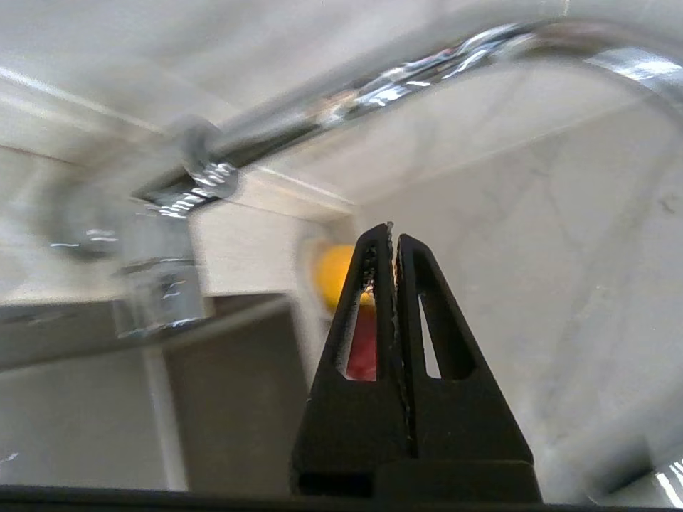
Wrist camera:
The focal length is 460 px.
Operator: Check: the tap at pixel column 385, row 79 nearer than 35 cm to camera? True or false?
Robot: true
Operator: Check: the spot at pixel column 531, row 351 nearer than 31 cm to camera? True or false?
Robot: false
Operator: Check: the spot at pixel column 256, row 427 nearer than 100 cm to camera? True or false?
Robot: true
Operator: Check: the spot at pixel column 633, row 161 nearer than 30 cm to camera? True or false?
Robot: false
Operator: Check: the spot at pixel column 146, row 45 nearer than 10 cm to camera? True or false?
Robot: false
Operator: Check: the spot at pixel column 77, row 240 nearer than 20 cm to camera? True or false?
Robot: false
